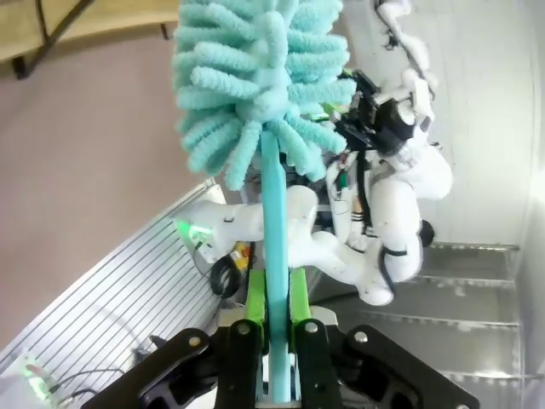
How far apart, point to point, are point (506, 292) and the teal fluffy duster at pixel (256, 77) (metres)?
about 3.604m
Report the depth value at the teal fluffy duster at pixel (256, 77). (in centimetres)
about 10.7cm
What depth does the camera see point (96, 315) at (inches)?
about 27.1in
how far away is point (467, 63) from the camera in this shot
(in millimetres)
about 2353mm
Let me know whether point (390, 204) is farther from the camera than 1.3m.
no
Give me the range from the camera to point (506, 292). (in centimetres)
about 254.0cm
